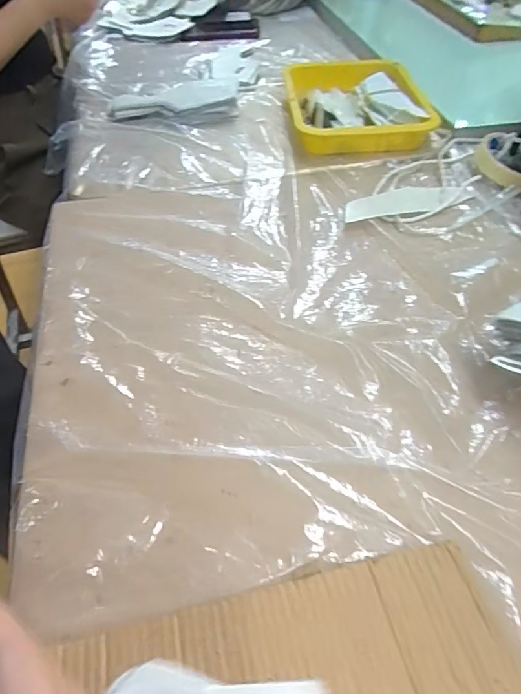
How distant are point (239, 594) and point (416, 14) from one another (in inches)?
45.47

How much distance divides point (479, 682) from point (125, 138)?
0.70 meters

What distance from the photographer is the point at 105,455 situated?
1.183 feet

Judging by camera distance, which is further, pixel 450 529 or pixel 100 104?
pixel 100 104

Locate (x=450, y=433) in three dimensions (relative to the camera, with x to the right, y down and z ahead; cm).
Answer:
(14.9, 6.8, 37.2)

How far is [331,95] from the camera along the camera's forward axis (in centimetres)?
67.9

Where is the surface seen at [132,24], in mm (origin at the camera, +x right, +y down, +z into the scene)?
(-260, -657, 963)

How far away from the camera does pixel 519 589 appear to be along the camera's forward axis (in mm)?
298

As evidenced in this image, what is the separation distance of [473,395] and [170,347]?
0.27 meters

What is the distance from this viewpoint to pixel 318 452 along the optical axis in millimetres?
362

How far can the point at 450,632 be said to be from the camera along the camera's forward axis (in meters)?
0.28

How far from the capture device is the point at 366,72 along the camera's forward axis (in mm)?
740

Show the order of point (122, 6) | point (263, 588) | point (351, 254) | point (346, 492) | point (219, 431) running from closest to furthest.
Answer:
1. point (263, 588)
2. point (346, 492)
3. point (219, 431)
4. point (351, 254)
5. point (122, 6)

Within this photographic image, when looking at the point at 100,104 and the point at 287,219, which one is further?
the point at 100,104

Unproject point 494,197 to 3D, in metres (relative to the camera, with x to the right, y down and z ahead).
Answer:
(0.274, -0.175, 0.551)

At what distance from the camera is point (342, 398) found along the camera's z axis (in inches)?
15.68

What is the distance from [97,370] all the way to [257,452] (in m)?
0.16

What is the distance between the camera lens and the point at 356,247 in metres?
0.52

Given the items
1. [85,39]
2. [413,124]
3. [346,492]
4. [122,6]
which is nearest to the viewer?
[346,492]

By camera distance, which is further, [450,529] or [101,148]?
[101,148]

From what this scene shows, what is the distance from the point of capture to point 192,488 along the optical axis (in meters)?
0.34

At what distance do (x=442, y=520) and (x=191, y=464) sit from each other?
0.18m

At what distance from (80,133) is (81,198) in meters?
0.17
